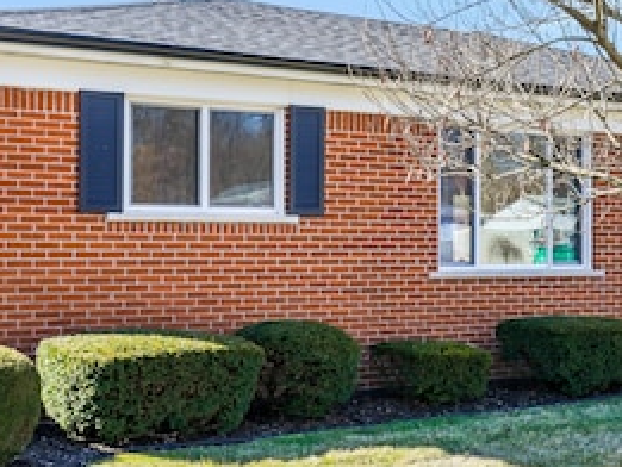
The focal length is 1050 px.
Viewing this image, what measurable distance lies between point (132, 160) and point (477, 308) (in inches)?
147

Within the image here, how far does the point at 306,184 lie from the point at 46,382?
299 cm

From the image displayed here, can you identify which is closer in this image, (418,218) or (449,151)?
(449,151)

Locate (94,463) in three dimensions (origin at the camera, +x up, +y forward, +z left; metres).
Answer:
(-1.52, 7.13, 1.41)

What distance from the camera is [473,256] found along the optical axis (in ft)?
35.1

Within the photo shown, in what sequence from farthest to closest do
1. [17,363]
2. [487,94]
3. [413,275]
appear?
1. [413,275]
2. [17,363]
3. [487,94]

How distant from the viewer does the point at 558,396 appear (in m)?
9.89

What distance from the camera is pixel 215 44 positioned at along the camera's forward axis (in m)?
9.43

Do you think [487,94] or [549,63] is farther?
[549,63]

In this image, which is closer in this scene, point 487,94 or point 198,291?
point 487,94

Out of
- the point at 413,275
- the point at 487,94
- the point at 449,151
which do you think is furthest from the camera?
the point at 413,275

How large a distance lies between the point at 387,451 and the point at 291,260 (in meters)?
2.80

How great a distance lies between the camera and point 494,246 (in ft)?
35.6

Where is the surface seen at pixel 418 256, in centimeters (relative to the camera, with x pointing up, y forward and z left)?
(-23, 1035, -107)

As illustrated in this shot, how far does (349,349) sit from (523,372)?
8.71 ft

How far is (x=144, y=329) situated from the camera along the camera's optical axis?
28.3 ft

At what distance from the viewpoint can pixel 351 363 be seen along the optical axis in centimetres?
879

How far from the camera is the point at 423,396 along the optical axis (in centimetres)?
939

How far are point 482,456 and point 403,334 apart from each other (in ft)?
10.3

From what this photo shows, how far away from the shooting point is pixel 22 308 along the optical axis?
28.9ft

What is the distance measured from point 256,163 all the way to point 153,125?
0.98 meters

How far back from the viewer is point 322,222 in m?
9.89

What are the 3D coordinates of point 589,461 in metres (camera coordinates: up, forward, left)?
(-1.55, 6.89, -1.89)
